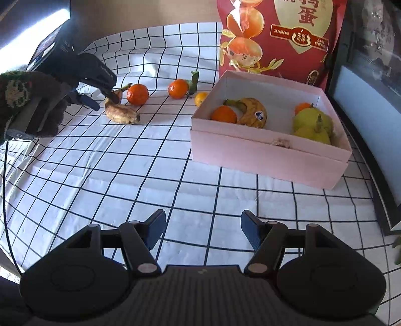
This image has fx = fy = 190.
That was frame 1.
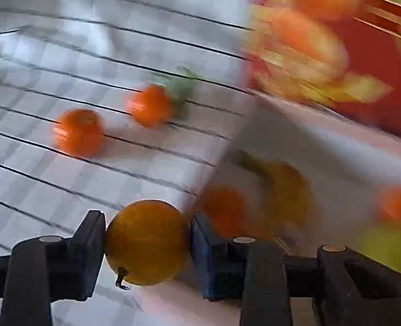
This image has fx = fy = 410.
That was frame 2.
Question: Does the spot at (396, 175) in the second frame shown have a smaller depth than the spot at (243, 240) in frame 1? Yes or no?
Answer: no

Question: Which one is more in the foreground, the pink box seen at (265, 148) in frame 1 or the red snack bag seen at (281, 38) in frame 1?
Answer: the pink box

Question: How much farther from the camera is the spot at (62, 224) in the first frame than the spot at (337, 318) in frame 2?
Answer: 4.5 inches

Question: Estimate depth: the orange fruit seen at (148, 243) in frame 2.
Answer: 4.8 inches

